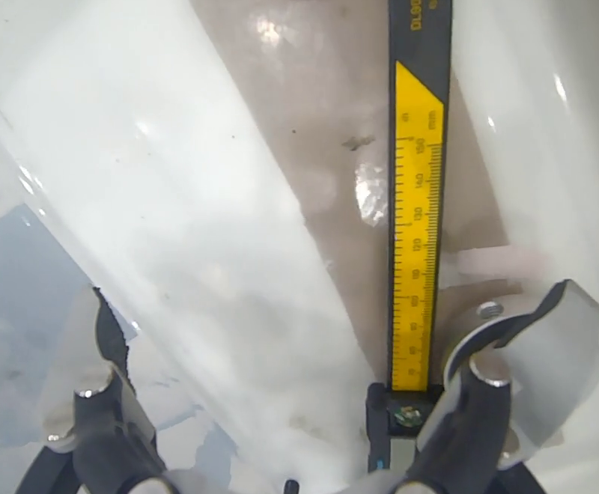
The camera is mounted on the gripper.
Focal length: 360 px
1. What's the z-distance of pixel (x=196, y=141) from the camera (mm)? No need to be exact. Tell me briefly.
115mm or so.
2. What's the z-distance of pixel (x=507, y=267) from the camera (mm)? No need to be exact. Tell me briefly.
114mm or so.
3. What's the z-distance of pixel (x=67, y=83) from the camera (mm)? No need to be exact. Tell me briefly.
114mm or so.
4. What's the z-distance of pixel (x=520, y=417) from the camera (mm)? No need to be exact. Tell me briefly.
82mm or so.
5. What's the z-distance of pixel (x=561, y=129) from the camera (mm)? No need to be exact. Tell me briefly.
98mm or so.
6. What's the z-distance of pixel (x=227, y=114) from the camera (mm)? No need to be exact. Tell me briefly.
111mm or so.
